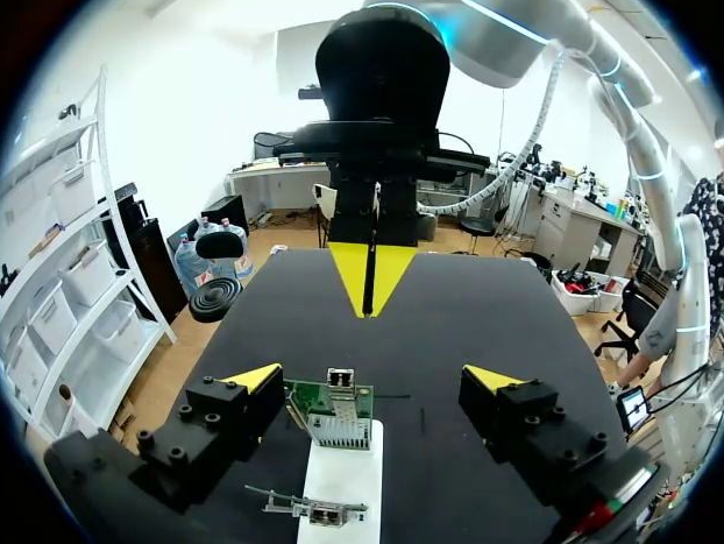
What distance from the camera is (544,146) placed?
2054 millimetres

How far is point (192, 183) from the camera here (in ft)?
6.042

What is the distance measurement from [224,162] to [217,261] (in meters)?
1.331

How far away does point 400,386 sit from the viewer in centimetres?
29.4

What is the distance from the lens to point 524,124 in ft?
6.624

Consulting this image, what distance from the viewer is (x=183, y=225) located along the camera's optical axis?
5.960 ft

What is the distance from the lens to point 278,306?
0.430 metres

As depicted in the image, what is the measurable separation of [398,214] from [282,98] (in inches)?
128.07

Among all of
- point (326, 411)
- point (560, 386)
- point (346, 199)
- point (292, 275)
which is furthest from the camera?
point (292, 275)

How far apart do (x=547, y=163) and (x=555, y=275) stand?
3.026 ft

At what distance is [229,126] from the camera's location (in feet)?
7.019

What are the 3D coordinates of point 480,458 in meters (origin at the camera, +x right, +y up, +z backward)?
(0.134, -0.213, -0.195)

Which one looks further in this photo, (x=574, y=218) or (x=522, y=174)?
(x=522, y=174)

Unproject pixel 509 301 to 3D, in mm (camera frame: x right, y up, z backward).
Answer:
(294, -57, -425)

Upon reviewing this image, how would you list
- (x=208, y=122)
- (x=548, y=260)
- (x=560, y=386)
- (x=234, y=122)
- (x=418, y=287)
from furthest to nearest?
(x=234, y=122) → (x=208, y=122) → (x=548, y=260) → (x=418, y=287) → (x=560, y=386)

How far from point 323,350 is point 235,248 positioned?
3.369 feet

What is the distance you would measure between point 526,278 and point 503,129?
268.2 centimetres

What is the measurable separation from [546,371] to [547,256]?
5.828 feet

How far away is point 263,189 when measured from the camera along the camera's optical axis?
3.037 meters

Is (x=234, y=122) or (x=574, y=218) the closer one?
(x=574, y=218)

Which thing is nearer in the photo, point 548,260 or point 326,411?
point 326,411

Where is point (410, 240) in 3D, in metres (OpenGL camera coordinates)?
(0.024, 0.016, -0.122)

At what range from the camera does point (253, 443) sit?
0.064 meters
